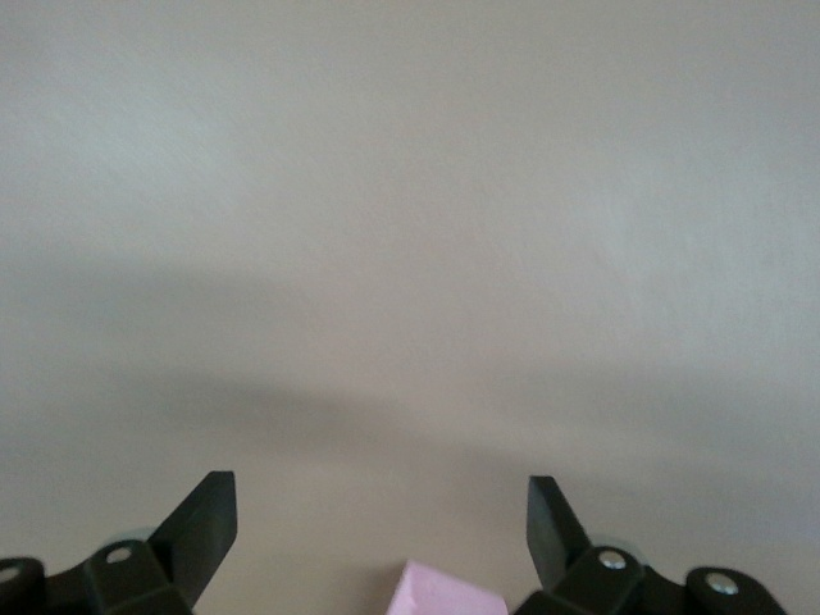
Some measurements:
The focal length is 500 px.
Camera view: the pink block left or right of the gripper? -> right
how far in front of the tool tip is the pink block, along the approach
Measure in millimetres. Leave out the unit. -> 106
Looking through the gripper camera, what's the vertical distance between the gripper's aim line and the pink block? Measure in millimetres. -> down: 105
